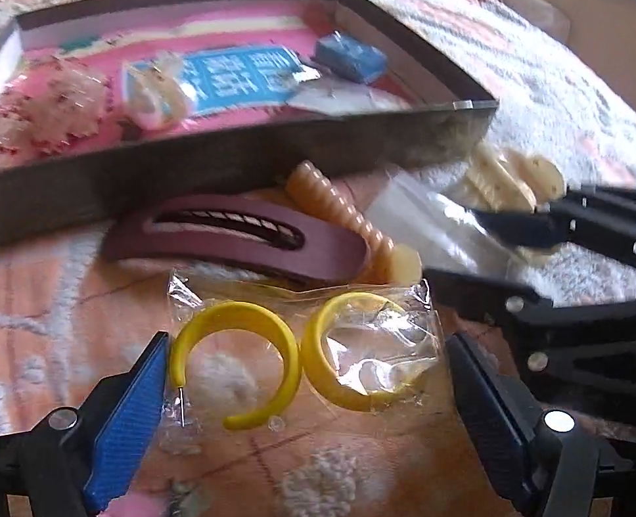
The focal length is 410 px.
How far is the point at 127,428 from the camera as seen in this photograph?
7.7cm

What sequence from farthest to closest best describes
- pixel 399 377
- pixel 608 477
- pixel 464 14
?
pixel 464 14 → pixel 399 377 → pixel 608 477

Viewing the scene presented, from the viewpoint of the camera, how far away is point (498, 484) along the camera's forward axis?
71mm

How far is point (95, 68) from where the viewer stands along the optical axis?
231 millimetres

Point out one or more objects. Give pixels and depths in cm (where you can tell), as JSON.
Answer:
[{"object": "yellow hoop earrings", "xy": [311, 360]}, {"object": "dark tray", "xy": [192, 186], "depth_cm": 16.3}]

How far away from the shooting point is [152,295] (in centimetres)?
14.1

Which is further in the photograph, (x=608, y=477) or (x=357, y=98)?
(x=357, y=98)

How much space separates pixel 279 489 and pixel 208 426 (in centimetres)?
3.0

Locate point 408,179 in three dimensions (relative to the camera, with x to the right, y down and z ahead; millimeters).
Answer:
(45, -39, 194)

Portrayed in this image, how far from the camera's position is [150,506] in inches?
3.96

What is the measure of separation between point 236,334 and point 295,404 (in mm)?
33

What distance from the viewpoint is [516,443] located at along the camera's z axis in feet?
0.224

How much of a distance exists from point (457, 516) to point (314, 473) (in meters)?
0.054

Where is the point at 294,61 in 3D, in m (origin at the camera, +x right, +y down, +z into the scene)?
(-0.016, -0.138, 0.261)

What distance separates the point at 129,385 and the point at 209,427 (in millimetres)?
46

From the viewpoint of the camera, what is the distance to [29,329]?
0.121 metres

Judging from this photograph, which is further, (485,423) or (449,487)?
(449,487)

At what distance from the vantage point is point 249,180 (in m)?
0.174
